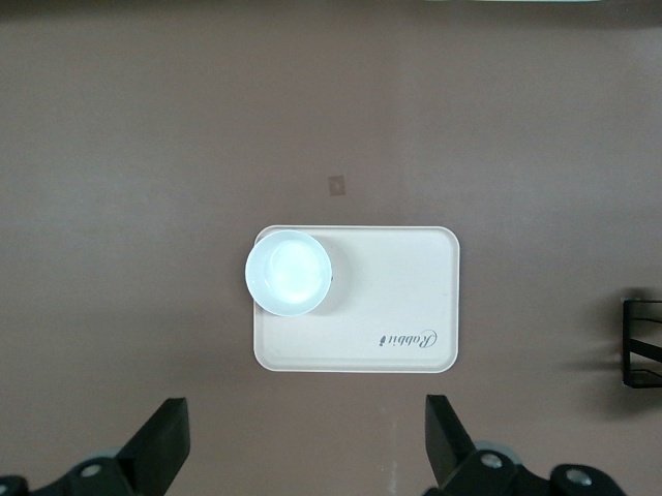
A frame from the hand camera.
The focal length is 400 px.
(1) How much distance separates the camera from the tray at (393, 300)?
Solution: Approximately 60.3 centimetres.
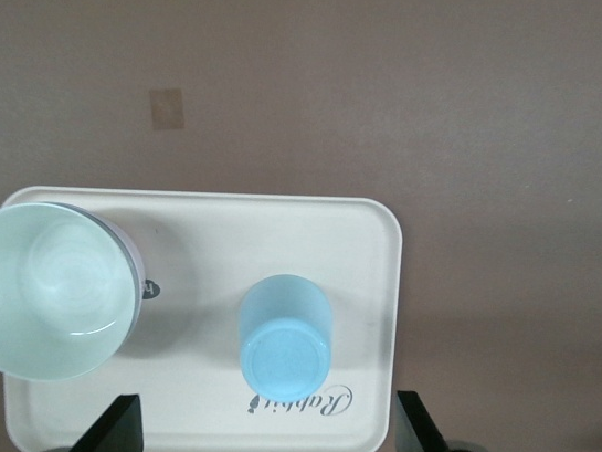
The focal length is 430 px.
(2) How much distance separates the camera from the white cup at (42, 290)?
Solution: Approximately 31.2 centimetres.
